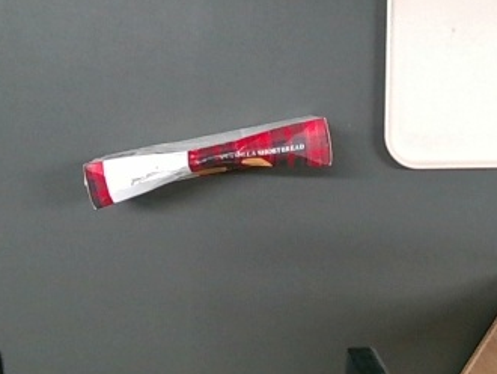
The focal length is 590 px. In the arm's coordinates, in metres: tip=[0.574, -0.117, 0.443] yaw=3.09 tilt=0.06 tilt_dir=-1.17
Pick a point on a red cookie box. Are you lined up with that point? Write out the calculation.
Red cookie box: at (210, 160)
Spot straight below the gripper: (211, 170)
Offset right in the image ≈ 0.003 m
Offset up in the image ≈ 0.021 m
Image right, in the arm's axes = (cos(yaw), sin(yaw)) = (cos(3.09), sin(3.09)) = (-0.999, 0.052)
Image up, in the arm's axes = (-sin(yaw), cos(yaw)) = (-0.052, -0.999)
Move = offset right × image right + offset up × image up = 0.003 × (-0.999, 0.052) + 0.021 × (-0.052, -0.999) = (-0.004, -0.021) m
Goal = tip + move = (0.574, -0.117) + (-0.004, -0.021) = (0.570, -0.138) m
Length of the move = √((-0.004)² + (-0.021)²) = 0.021 m
Lined up (within 0.02 m)? 0.021 ≥ 0.02, so no
